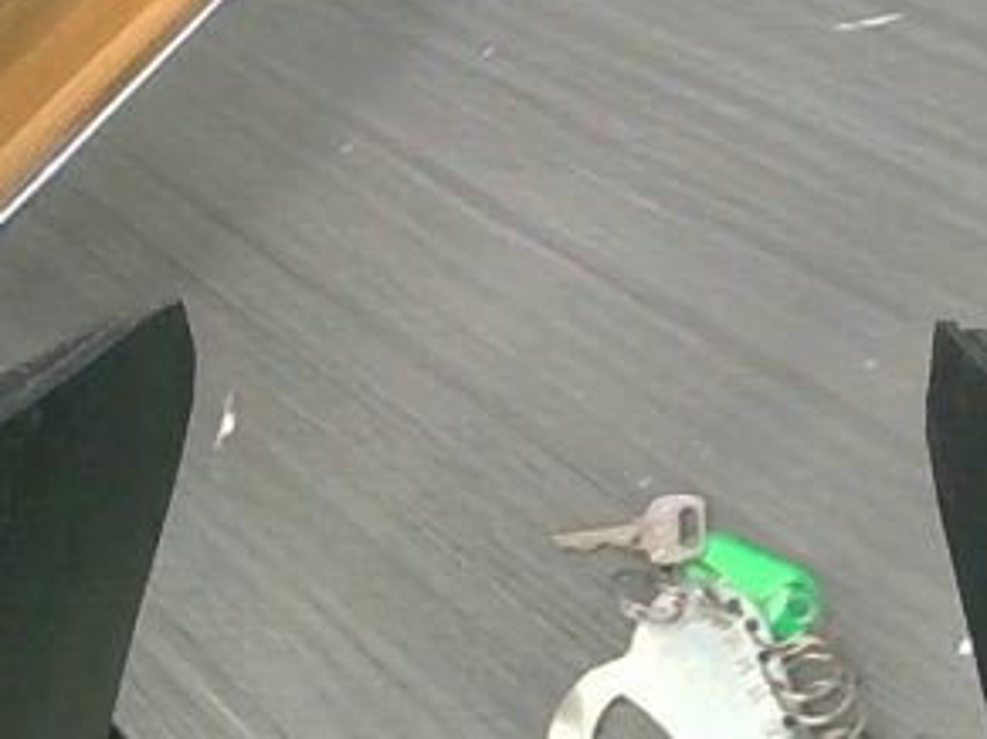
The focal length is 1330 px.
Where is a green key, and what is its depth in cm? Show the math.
Location: (785, 588)
Opposite edges: (706, 547), (817, 619)
Apparent size = sqrt((817 - 706)^2 + (619 - 547)^2) = 132 px
Real size: about 4.1 cm
Distance = focal length * real size / apparent size = 1330 * 4.1 / 132 = 41.3 cm
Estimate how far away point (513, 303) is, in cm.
49.4
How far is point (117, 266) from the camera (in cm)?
55.9
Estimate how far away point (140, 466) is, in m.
0.136
